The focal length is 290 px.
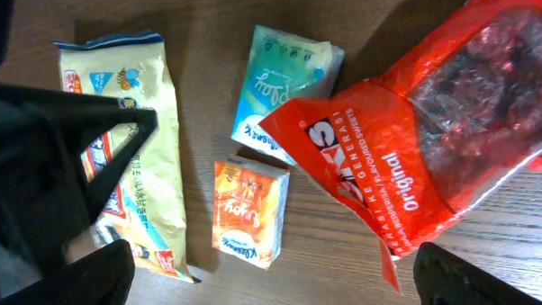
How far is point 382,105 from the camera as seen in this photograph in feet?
0.474

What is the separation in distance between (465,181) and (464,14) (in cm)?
7.4

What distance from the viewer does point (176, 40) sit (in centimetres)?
23.2

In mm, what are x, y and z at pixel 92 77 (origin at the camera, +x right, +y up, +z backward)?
(-151, 63, -245)

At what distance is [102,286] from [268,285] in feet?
0.648

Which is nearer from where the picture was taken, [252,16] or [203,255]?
[252,16]

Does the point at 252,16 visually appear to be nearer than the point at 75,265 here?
No

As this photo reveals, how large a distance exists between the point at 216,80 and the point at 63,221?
0.450 feet

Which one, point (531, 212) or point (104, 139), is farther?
point (104, 139)

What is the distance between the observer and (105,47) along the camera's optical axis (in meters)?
0.237

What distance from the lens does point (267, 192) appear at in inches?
7.77

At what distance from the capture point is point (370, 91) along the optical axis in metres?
0.150

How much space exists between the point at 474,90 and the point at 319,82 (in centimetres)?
7.4

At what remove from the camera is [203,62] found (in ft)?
0.742

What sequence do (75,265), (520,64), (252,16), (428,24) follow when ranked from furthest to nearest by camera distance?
(252,16) → (428,24) → (520,64) → (75,265)

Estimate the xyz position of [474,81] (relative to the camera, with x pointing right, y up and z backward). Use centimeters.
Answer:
(8.9, 3.1, -12.5)

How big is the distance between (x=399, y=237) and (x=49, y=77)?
371 mm

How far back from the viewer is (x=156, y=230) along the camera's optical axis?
262 mm

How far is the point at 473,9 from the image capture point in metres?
0.125

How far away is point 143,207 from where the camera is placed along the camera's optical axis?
25.7cm

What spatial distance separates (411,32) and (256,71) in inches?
3.58

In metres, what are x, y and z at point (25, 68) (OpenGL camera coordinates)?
(-0.281, 0.096, -0.332)

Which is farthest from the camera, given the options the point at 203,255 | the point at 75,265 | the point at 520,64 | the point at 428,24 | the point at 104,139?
the point at 203,255
